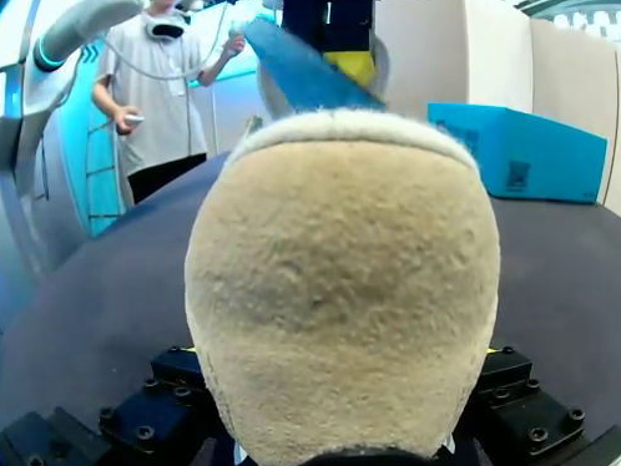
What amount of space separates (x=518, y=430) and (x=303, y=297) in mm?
62

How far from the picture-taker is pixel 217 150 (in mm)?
1884

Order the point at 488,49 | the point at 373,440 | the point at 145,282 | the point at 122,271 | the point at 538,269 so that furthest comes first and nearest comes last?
the point at 488,49 → the point at 122,271 → the point at 145,282 → the point at 538,269 → the point at 373,440

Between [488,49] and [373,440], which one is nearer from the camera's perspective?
[373,440]

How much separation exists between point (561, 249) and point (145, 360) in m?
0.388

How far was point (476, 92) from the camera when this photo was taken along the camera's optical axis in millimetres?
1257

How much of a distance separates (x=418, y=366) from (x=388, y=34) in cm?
199.8

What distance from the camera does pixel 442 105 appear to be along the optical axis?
488 mm

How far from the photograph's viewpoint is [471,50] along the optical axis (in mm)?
1115

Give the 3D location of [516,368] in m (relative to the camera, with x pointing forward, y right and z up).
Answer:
(0.053, 0.061, -0.041)

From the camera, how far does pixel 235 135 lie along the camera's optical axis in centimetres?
182.9

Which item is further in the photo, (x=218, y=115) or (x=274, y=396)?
(x=218, y=115)

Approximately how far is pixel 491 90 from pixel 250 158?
1.952 m

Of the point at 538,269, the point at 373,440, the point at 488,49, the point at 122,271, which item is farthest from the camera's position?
the point at 488,49

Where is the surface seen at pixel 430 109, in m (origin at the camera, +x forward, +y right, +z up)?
(0.564, 0.296, 0.320)

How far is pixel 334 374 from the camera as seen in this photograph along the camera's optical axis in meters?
0.045

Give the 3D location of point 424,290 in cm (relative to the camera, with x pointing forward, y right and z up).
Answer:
(4.4, 2.1, -1.1)

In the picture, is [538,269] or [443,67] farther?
[443,67]

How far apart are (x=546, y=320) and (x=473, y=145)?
0.356 metres

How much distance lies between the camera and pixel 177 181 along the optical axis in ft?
1.871

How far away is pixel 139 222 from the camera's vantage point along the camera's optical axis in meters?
0.354

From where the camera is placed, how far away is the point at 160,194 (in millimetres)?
483

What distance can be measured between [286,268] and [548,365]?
0.538 ft
